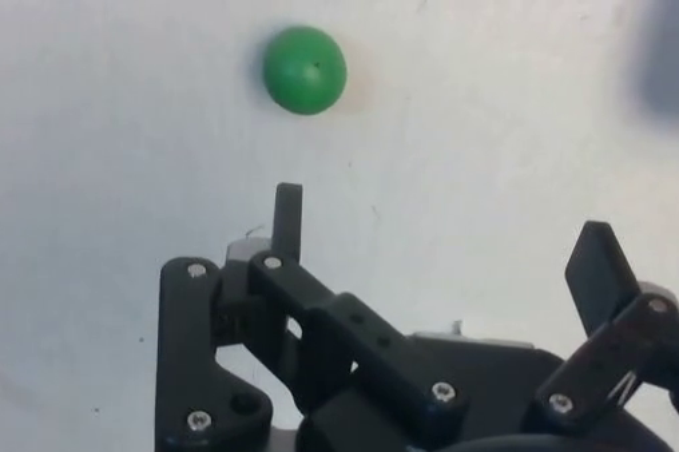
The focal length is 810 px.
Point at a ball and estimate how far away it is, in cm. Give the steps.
Location: (304, 71)
Opposite edges: (262, 70), (346, 70)
Size in pixels = 346 − 262 = 84 px
Actual size ≈ 4.3 cm
Distance from the camera = focal length × actual size / size in pixels = 810 × 4.3 / 84 = 41.5 cm
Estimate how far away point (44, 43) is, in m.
0.45
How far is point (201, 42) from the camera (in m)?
0.44
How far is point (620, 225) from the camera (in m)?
0.51
